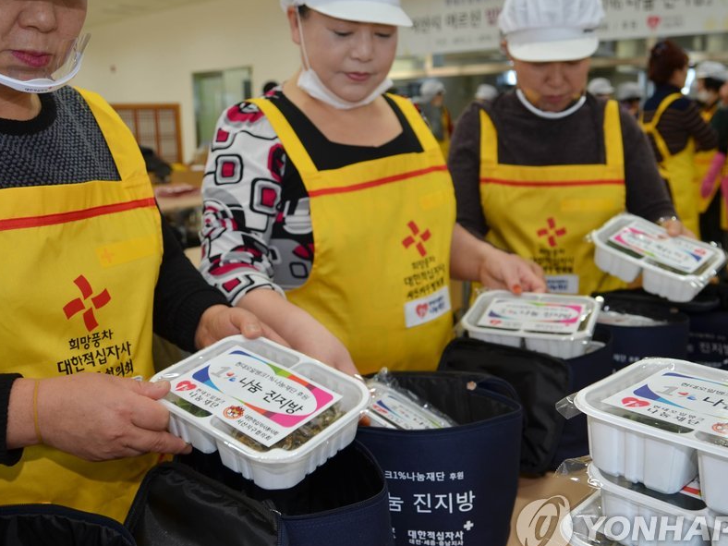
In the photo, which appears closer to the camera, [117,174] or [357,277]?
[117,174]

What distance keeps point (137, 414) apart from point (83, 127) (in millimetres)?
548

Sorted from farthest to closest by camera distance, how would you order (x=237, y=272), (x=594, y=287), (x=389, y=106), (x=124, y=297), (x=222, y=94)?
1. (x=222, y=94)
2. (x=594, y=287)
3. (x=389, y=106)
4. (x=237, y=272)
5. (x=124, y=297)

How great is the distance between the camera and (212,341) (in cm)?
123

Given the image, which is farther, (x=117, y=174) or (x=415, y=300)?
(x=415, y=300)

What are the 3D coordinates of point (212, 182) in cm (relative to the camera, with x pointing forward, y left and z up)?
(147, 31, 19)

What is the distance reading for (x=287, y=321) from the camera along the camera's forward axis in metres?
1.24

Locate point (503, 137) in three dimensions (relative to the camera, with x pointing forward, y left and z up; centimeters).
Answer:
(213, -42, 41)

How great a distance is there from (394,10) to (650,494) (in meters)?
1.14

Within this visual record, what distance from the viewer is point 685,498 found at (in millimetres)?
734

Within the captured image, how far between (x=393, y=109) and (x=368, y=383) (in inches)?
30.2

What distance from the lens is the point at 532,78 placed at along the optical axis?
6.73ft

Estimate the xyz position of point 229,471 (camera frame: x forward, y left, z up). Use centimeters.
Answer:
(99, 18, -27)

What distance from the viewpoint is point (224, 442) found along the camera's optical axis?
2.83ft

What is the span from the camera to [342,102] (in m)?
1.56

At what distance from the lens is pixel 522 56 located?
2.01 meters

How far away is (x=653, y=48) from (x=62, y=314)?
13.3ft

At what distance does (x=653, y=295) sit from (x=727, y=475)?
1.14m

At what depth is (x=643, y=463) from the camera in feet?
2.46

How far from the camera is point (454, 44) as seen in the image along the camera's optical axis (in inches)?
318

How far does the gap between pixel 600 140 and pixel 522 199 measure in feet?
0.95

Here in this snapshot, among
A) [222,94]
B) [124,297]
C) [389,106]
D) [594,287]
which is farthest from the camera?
[222,94]
